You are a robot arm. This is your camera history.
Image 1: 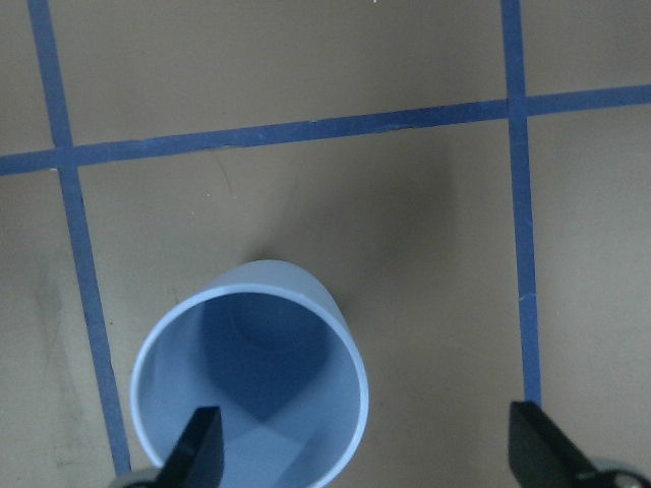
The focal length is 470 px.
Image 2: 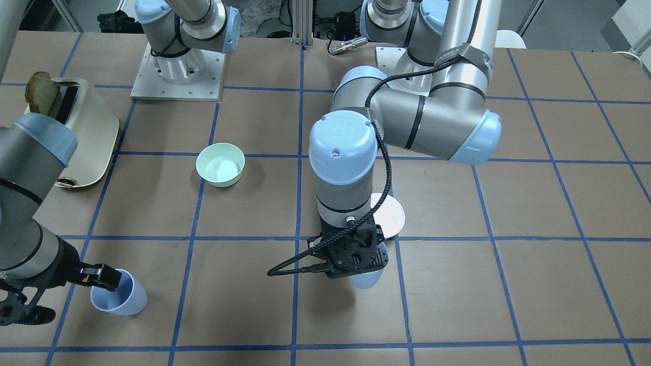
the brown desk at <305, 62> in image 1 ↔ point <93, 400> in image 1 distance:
21 centimeters.
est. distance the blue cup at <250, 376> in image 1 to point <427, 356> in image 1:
10 centimeters.
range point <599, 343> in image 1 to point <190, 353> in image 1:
22 centimeters.
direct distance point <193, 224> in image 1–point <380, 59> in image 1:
13 centimeters.
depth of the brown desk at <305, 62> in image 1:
24 centimeters.
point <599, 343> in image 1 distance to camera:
27 centimeters.
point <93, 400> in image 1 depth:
26 centimeters.
